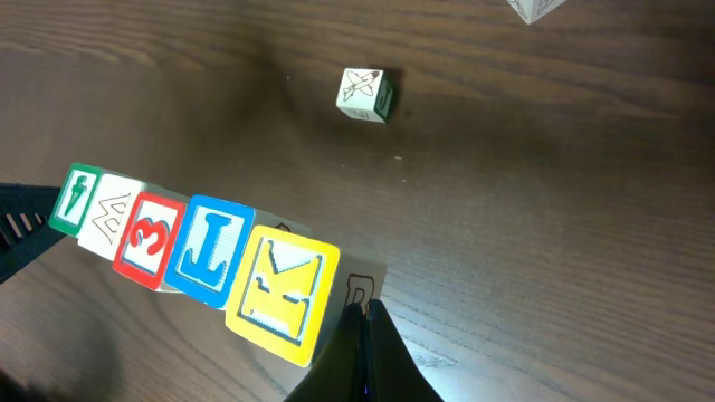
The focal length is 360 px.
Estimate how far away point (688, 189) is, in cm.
20.1
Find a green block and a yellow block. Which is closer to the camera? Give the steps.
Green block: pixel (70, 208), depth ≈ 15.3 cm
Yellow block: pixel (276, 305), depth ≈ 8.3 cm
Comparison: 8.3 < 15.3
Answer: yellow block
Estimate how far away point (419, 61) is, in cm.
26.9
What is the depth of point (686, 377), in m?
0.192
